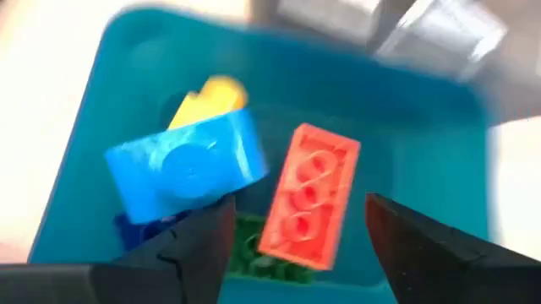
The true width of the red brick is 3.5 centimeters.
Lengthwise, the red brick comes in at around 6.5 centimeters.
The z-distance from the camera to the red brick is 13.2 centimeters.
